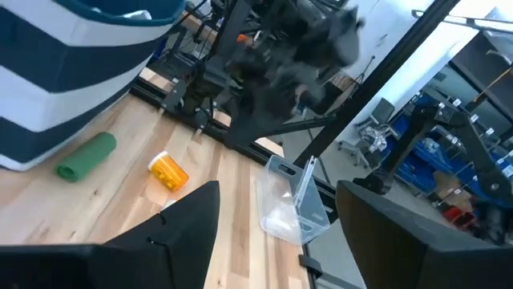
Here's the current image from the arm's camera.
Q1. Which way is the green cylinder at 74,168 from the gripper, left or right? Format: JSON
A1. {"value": "left"}

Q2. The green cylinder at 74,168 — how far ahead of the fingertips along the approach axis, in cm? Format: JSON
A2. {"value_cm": 24.5}

